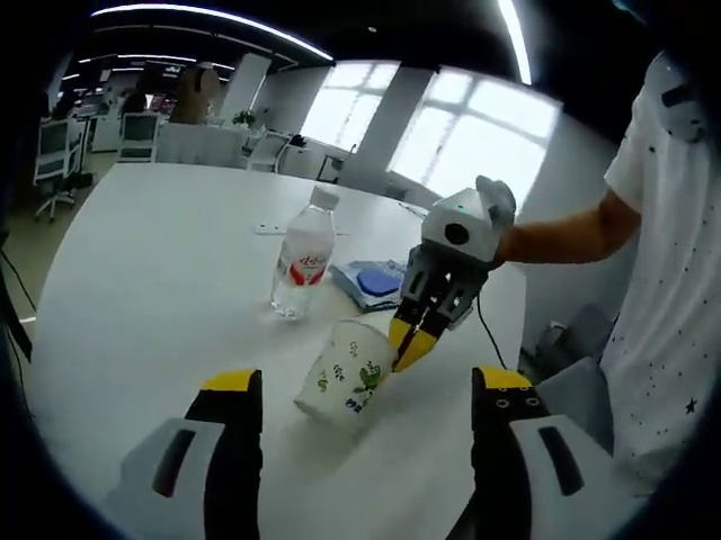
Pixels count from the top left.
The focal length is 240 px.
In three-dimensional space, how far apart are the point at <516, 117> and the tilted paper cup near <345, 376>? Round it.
~302 cm.
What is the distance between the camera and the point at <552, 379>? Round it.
~28 cm.
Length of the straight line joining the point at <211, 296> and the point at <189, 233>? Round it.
~18 cm.
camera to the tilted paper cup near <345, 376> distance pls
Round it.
~17 cm.
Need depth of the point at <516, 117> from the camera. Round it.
~189 cm.
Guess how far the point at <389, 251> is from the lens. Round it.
~70 cm.
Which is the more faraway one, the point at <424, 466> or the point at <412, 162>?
The point at <412, 162>.
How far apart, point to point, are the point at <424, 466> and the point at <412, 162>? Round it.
~310 cm.
